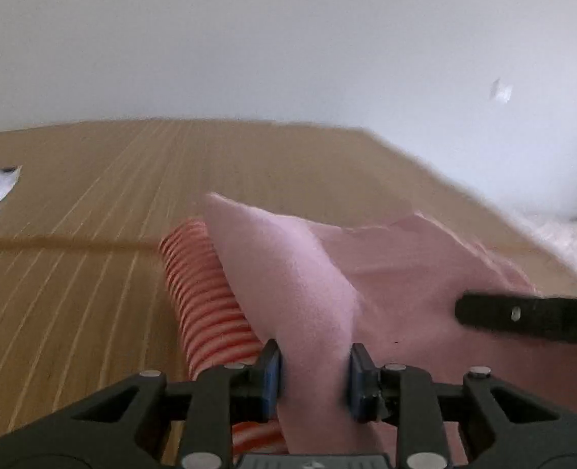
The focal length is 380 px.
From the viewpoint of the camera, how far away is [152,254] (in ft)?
1.33

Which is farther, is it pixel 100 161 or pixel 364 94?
pixel 364 94

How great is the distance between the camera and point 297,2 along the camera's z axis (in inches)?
45.23

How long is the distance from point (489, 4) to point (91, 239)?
166.9cm

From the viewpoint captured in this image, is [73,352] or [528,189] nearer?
[73,352]

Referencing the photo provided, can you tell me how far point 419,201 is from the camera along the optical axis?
68.3 cm

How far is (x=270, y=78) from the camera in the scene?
125.2 cm

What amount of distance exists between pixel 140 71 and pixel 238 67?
33.8 centimetres

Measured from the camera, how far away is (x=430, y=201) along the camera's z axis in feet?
2.26

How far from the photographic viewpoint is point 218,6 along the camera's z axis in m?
1.11

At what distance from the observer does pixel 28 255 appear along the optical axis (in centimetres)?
37.6

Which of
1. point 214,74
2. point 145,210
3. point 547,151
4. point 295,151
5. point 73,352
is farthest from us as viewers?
point 547,151

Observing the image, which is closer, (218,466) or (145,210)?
(218,466)

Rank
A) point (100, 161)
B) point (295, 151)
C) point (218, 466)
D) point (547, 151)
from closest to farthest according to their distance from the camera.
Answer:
point (218, 466)
point (100, 161)
point (295, 151)
point (547, 151)

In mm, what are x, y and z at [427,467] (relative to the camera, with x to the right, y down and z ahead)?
(25, 43, 58)

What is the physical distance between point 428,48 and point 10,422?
5.171 feet

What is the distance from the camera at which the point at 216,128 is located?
111.5 cm

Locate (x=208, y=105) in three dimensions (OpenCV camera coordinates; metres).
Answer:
(-0.278, -0.447, 1.251)

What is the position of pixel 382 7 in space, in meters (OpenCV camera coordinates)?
(0.324, -0.843, 1.199)

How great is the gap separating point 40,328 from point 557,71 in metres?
2.12

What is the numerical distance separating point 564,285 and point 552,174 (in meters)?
1.65

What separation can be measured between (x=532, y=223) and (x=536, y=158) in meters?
0.34

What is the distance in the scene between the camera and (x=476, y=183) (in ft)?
5.21
